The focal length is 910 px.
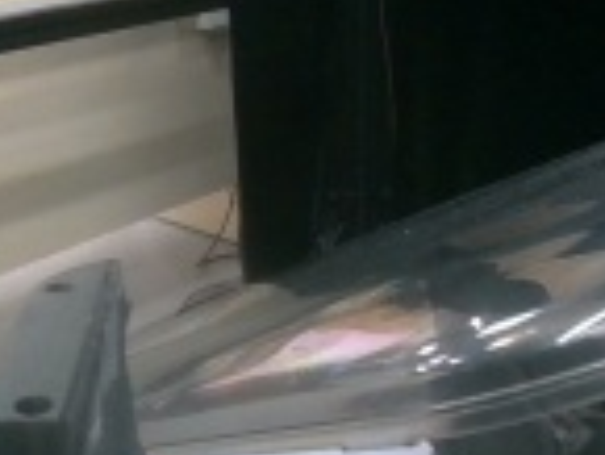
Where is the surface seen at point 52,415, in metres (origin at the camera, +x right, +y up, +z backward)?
(-0.021, -0.016, -0.072)

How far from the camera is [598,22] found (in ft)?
4.507

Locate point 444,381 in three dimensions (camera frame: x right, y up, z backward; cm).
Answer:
(1.3, -1.4, -8.4)

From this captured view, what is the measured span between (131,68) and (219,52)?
0.694ft

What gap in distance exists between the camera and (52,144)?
155.5cm

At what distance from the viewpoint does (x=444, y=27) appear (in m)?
1.511

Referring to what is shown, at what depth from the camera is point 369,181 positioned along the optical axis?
1550 millimetres

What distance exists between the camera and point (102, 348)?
0.090m

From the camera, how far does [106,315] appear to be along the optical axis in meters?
0.097

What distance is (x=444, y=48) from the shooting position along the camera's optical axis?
60.05 inches

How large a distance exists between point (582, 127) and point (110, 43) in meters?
0.793

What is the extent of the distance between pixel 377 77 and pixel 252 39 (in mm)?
216

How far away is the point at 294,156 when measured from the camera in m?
1.510

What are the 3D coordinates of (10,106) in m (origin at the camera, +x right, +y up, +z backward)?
(-0.489, 0.202, -1.478)

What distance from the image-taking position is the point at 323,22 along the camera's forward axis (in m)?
1.461
